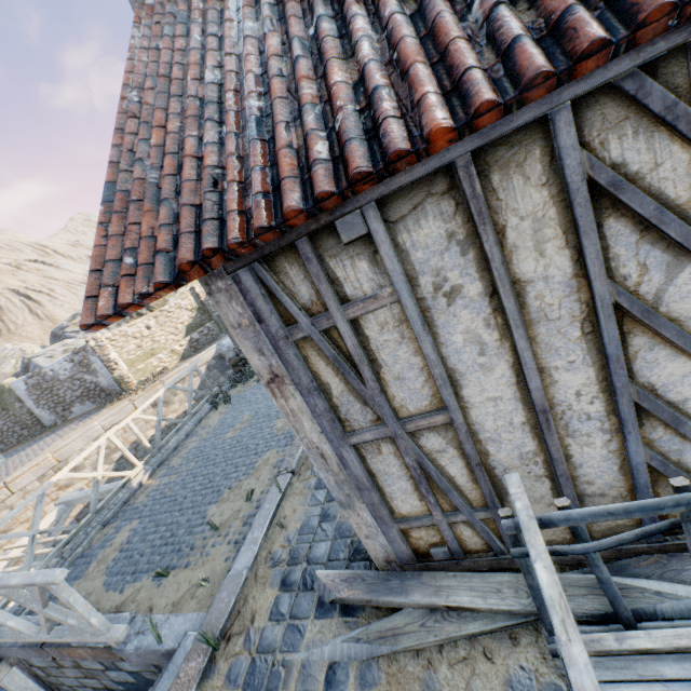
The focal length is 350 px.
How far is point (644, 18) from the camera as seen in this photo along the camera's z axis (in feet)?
3.83

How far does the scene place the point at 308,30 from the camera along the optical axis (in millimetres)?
2191

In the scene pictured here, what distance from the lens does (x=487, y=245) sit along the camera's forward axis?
1710mm

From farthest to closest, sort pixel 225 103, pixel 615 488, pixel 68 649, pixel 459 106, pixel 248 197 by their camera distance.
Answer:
pixel 68 649, pixel 225 103, pixel 615 488, pixel 248 197, pixel 459 106

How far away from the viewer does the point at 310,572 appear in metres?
3.44

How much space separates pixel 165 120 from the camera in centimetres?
276

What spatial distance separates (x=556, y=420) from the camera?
6.83 feet

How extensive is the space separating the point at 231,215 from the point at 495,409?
1919mm

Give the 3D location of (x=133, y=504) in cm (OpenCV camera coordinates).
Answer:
(-396, 297, 645)

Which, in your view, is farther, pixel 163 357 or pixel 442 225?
pixel 163 357

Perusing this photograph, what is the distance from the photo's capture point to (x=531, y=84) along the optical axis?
131 centimetres

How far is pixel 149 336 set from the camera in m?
18.7

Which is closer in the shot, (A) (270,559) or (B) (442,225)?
(B) (442,225)

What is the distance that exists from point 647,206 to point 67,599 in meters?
5.51

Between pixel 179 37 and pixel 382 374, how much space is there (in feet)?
11.4

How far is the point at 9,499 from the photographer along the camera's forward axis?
12016 mm

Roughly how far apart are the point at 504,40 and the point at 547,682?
11.0 feet

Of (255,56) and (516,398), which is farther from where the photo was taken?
(255,56)

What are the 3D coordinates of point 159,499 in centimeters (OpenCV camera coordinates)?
(-333, 275, 618)

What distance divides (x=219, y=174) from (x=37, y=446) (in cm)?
1999

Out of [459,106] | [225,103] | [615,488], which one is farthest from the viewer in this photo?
[225,103]

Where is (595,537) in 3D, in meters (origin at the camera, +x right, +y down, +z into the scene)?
(1.74, 1.34, 2.41)

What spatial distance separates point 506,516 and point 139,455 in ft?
54.8
